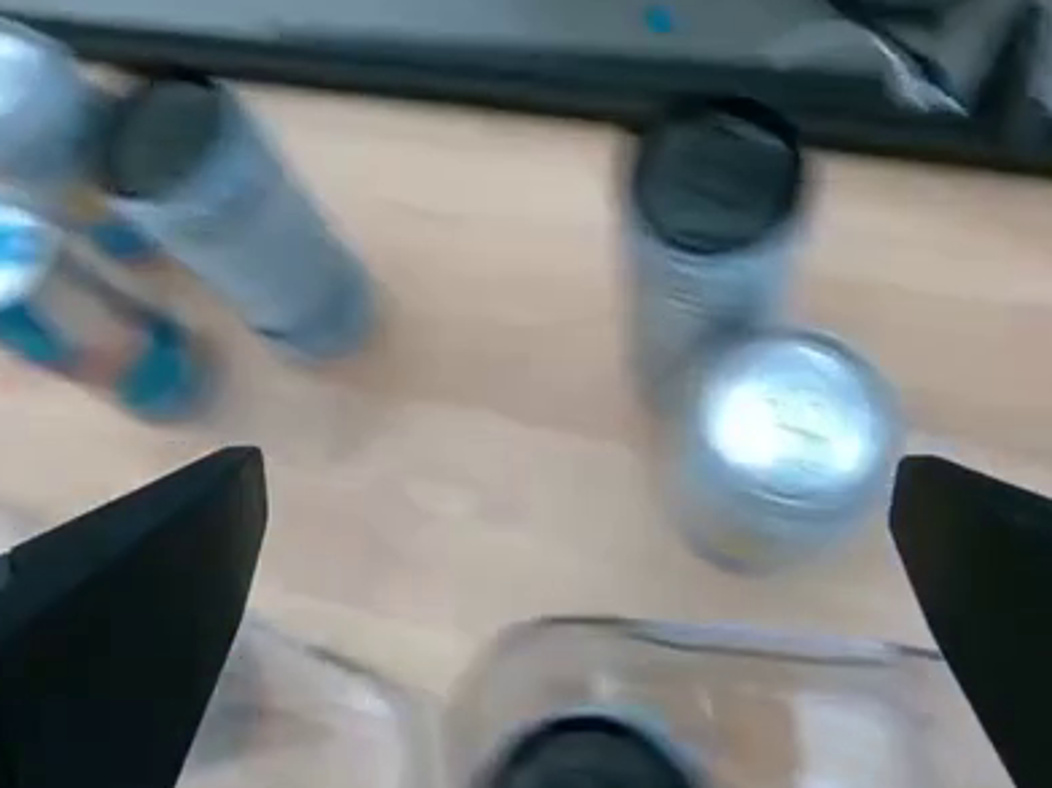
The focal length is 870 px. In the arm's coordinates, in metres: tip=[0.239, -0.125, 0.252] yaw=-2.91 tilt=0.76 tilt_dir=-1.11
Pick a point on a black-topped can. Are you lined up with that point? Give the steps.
Black-topped can: at (717, 173)
Going straight down, the gripper lands at: (667, 611)
Error right in the image ~ 0.027 m
Error up in the image ~ 0.111 m
Image right, in the arm's axes = (cos(yaw), sin(yaw)) = (cos(-2.91), sin(-2.91)) = (-0.973, -0.230)
Image up, in the arm's axes = (-sin(yaw), cos(yaw)) = (0.230, -0.973)
Move = error right * image right + error up * image up = 0.027 * (-0.973, -0.230) + 0.111 * (0.230, -0.973) = (-0.001, -0.114) m
Target = tip + move = (0.239, -0.125) + (-0.001, -0.114) = (0.238, -0.239) m
Distance to move = sqrt((-0.001)**2 + (-0.114)**2) = 0.114 m
Lined up (within 0.02 m)? 0.114 >= 0.02, so no
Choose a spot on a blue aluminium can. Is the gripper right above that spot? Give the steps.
Blue aluminium can: at (4, 278)
Going straight down, the gripper lands at: (667, 611)
Error right in the image ~ -0.219 m
Error up in the image ~ 0.106 m
Image right, in the arm's axes = (cos(yaw), sin(yaw)) = (cos(-2.91), sin(-2.91)) = (-0.973, -0.230)
Image up, in the arm's axes = (-sin(yaw), cos(yaw)) = (0.230, -0.973)
Move = error right * image right + error up * image up = -0.219 * (-0.973, -0.230) + 0.106 * (0.230, -0.973) = (0.237, -0.053) m
Target = tip + move = (0.239, -0.125) + (0.237, -0.053) = (0.476, -0.178) m
Distance to move = sqrt(0.237**2 + (-0.053)**2) = 0.243 m
Lined up (within 0.02 m)? 0.243 >= 0.02, so no
